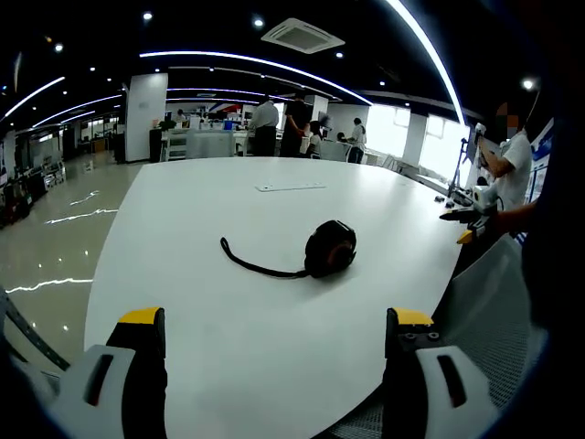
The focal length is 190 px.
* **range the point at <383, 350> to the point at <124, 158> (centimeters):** 594.7
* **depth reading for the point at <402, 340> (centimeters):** 6.5
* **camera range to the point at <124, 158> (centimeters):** 364.9
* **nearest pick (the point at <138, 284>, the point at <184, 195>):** point at <138, 284>
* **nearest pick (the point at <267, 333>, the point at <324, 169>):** point at <267, 333>
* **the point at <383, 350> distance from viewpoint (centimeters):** 18.7
